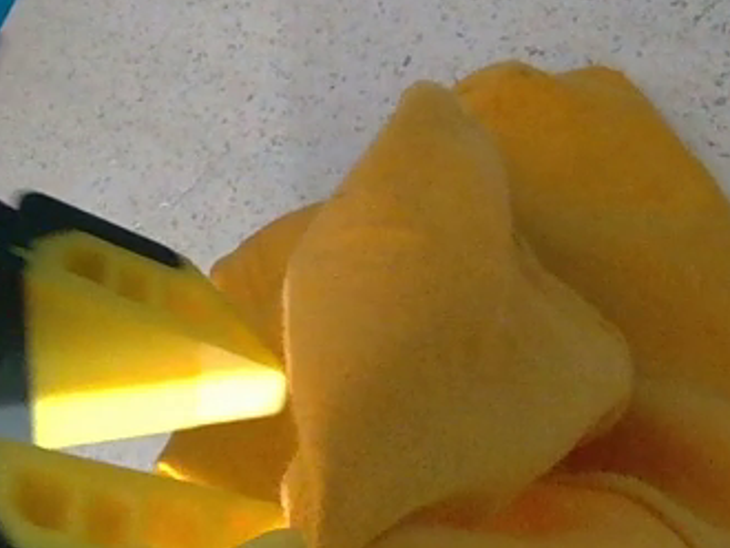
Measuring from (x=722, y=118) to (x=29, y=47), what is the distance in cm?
47.9

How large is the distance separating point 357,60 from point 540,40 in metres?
0.09

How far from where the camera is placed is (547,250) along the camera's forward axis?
0.28 meters

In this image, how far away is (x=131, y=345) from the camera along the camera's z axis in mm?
181

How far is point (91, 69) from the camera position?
0.54 metres

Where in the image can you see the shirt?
[441, 317]

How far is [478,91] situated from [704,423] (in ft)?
0.50

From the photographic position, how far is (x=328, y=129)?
15.99 inches

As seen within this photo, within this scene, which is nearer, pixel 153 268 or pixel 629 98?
pixel 153 268

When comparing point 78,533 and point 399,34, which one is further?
point 399,34

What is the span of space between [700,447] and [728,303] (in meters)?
0.06

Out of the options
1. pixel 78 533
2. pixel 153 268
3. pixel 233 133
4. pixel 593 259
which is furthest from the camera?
pixel 233 133

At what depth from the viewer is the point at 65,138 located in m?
0.53

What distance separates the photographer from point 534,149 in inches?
12.12

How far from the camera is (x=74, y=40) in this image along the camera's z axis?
0.57m

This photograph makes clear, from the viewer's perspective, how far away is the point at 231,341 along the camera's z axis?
189mm

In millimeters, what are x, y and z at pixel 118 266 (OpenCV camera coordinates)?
(-54, -2, 185)

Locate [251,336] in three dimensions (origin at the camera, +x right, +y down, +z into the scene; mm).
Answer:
(-26, 14, 194)
